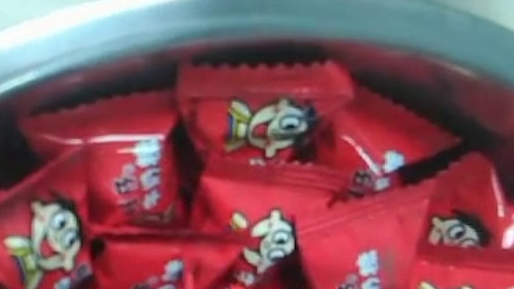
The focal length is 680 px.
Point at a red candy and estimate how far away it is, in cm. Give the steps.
Pixel: (260, 113)
Edge pixels: (184, 114), (335, 111)
Size in the image = √((335 - 184)² + (114 - 111)²) = 151 px
Physical size ≈ 2.6 cm
Depth = focal length × physical size / size in the image = 680 × 2.6 / 151 = 11.7 cm
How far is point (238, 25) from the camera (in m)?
0.101
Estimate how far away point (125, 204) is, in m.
0.118
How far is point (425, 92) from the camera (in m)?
0.123
